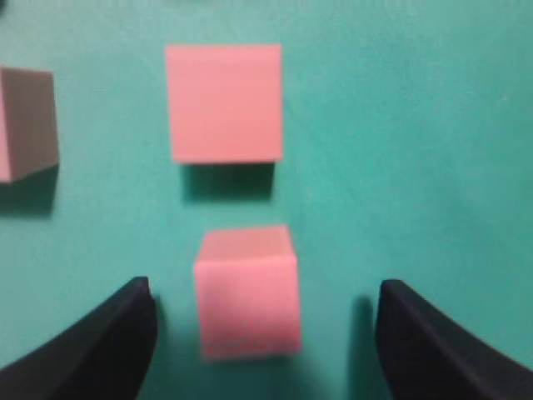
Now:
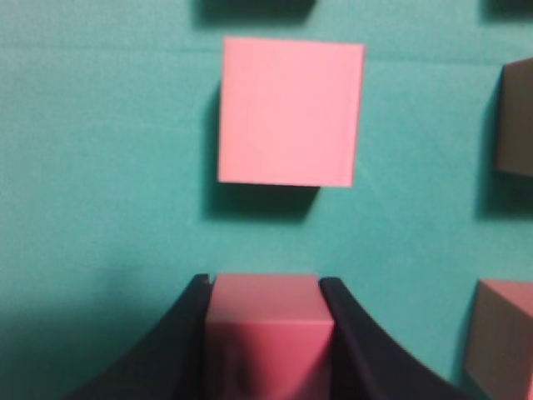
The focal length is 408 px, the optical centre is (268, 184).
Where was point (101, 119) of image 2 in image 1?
out of view
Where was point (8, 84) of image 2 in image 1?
out of view
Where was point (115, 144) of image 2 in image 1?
out of view
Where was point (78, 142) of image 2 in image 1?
out of view
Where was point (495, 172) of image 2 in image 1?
out of view
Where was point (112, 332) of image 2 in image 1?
on the gripper
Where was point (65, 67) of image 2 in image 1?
out of view
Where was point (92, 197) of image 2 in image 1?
out of view
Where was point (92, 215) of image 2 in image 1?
out of view
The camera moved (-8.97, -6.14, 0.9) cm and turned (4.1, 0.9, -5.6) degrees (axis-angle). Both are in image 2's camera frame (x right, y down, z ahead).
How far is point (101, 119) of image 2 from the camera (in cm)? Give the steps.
In image 1: out of view, so can't triangulate
Depth by eye ≈ 11.6 cm
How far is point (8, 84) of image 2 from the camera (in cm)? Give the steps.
In image 1: out of view, so can't triangulate
Depth by eye ≈ 11.5 cm
